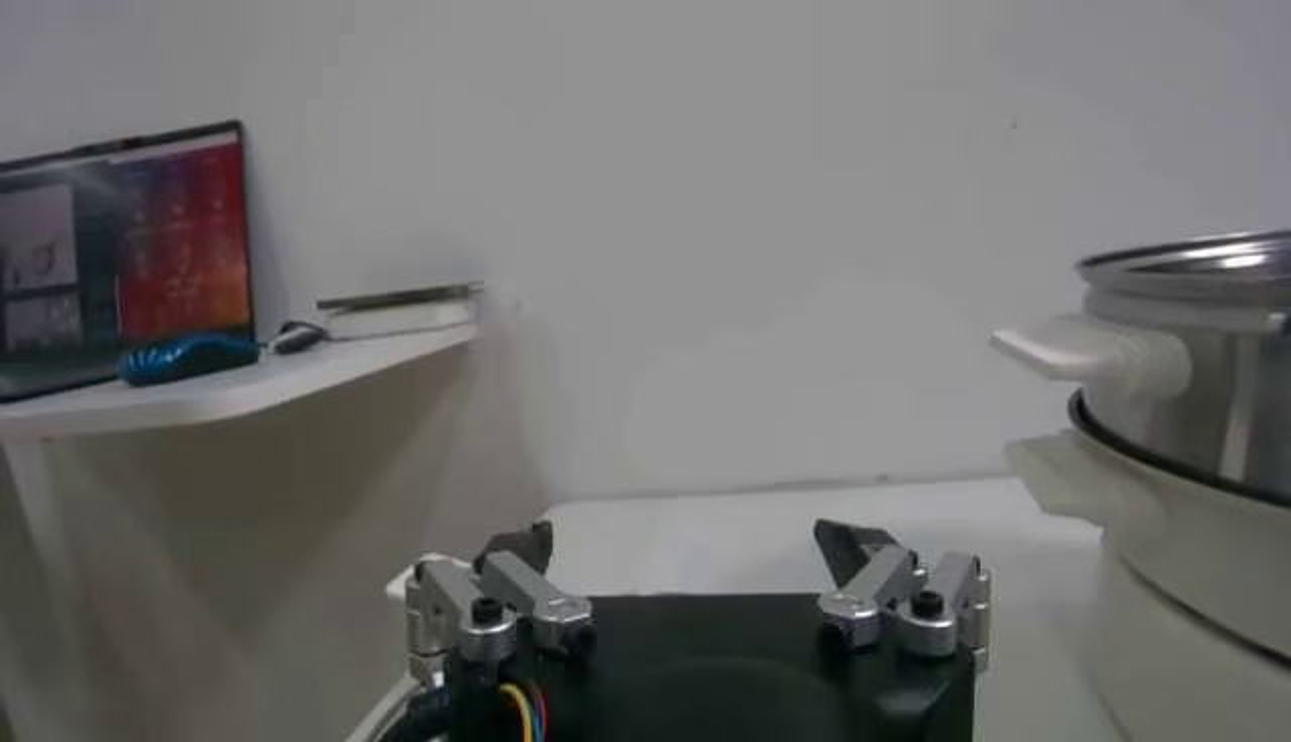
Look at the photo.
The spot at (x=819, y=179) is 30 centimeters above the tabletop.
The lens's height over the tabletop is 27 centimeters.
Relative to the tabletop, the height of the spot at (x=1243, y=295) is 22 centimeters.
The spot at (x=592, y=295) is 22 centimeters above the tabletop.
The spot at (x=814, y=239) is 25 centimeters above the tabletop.
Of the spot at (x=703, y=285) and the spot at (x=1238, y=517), the spot at (x=703, y=285) is higher.
